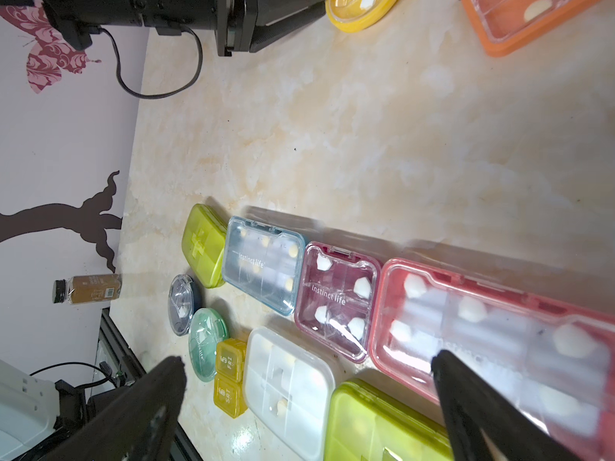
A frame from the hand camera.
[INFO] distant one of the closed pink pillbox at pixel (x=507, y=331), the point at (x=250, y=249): The point at (x=250, y=249)
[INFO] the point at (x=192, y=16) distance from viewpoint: 0.202 m
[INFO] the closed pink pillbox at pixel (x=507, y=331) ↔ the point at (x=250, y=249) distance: 0.209 m
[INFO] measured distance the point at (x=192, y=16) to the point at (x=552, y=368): 0.312 m
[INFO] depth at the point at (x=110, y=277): 0.582 m
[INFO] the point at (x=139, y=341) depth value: 0.505 m
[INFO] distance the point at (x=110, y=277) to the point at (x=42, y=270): 0.142 m
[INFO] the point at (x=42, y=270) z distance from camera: 0.572 m
